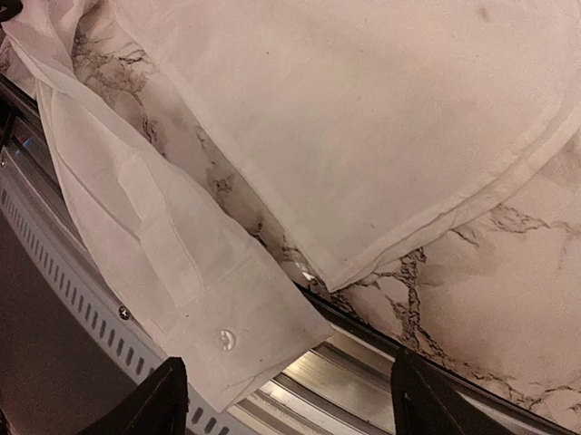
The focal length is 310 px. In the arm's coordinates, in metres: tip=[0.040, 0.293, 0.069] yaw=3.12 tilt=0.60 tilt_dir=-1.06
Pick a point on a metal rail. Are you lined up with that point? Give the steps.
Metal rail: pixel (354, 362)
Where the gripper would land if lowered vertically: (322, 327)
Gap right in the picture ≈ 0.016 m
Gap up in the picture ≈ -0.021 m
Picture right, in the arm's axes = (cos(yaw), sin(yaw)) = (cos(3.12), sin(3.12)) = (-1.000, 0.022)
Picture up, in the arm's axes = (-sin(yaw), cos(yaw)) = (-0.022, -1.000)
Move = gap right · picture right + gap up · picture up = 0.016 · (-1.000, 0.022) + (-0.021) · (-0.022, -1.000) = (-0.016, 0.021) m
Target = tip + move = (0.040, 0.293) + (-0.016, 0.021) = (0.024, 0.314) m
Distance to move = √((-0.016)² + 0.021²) = 0.026 m
Lined up (within 0.02 m)? 0.026 ≥ 0.02, so no
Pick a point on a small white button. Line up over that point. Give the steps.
Small white button: pixel (225, 340)
Where the gripper would land if lowered vertically: (322, 327)
Gap right in the picture ≈ -0.051 m
Gap up in the picture ≈ -0.011 m
Picture right, in the arm's axes = (cos(yaw), sin(yaw)) = (cos(3.12), sin(3.12)) = (-1.000, 0.022)
Picture up, in the arm's axes = (-sin(yaw), cos(yaw)) = (-0.022, -1.000)
Move = gap right · picture right + gap up · picture up = -0.051 · (-1.000, 0.022) + (-0.011) · (-0.022, -1.000) = (0.051, 0.010) m
Target = tip + move = (0.040, 0.293) + (0.051, 0.010) = (0.091, 0.303) m
Distance to move = √(0.051² + 0.010²) = 0.052 m
Already lined up (within 0.02 m)? 0.052 ≥ 0.02, so no
